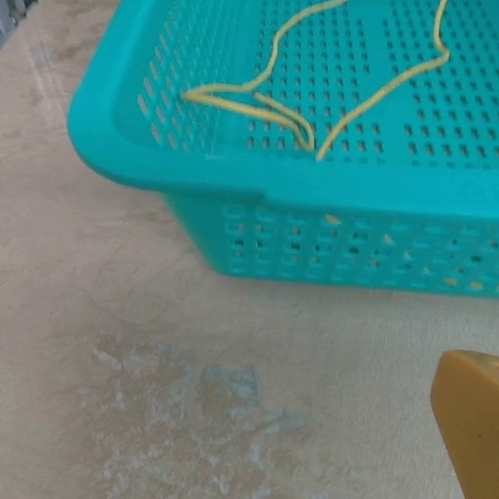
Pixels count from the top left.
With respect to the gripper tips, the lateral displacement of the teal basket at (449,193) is 6.2 centimeters to the right.
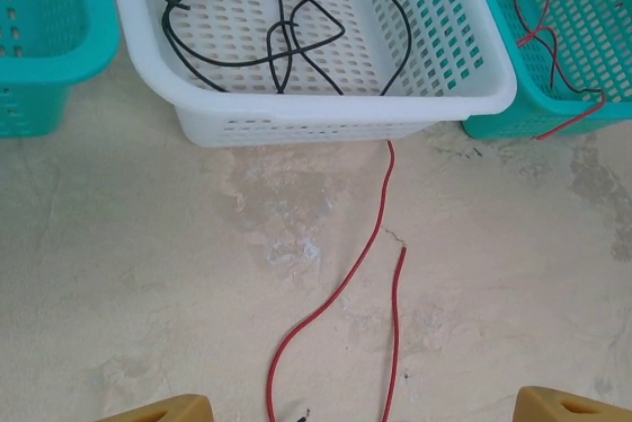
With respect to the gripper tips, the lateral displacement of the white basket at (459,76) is 8.1 centimeters to the right.
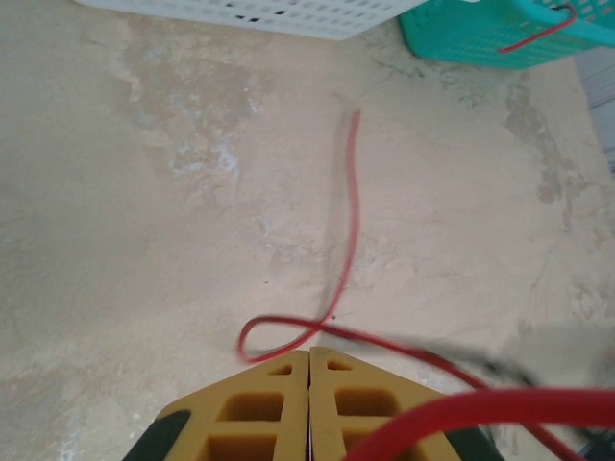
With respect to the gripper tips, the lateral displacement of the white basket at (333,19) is 1.7 centimeters to the right.
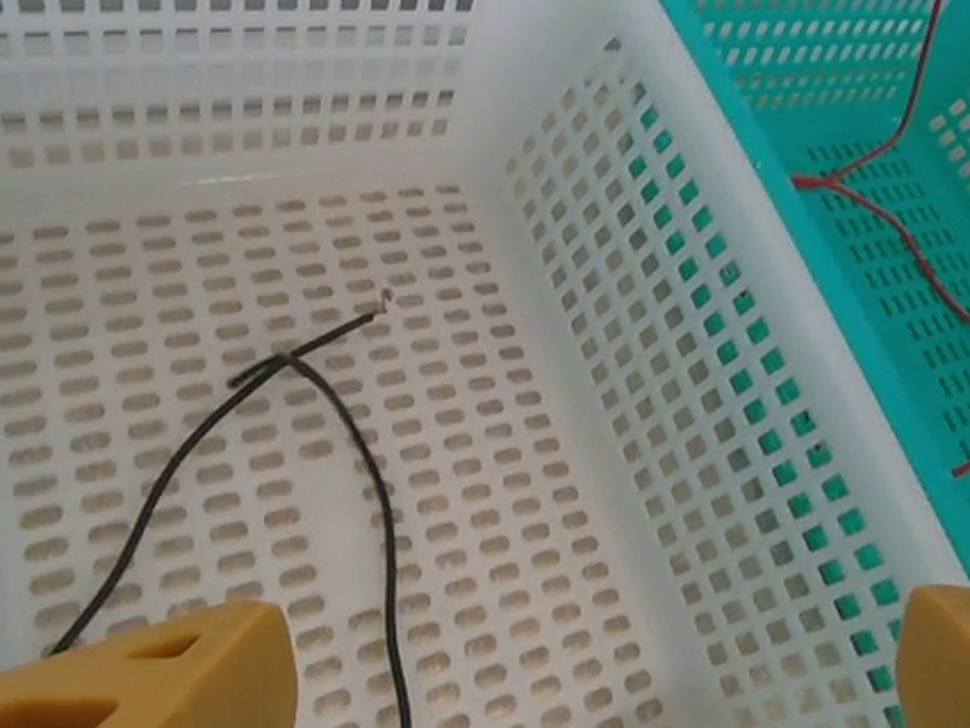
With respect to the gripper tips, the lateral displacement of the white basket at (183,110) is 13.8 centimeters to the left.
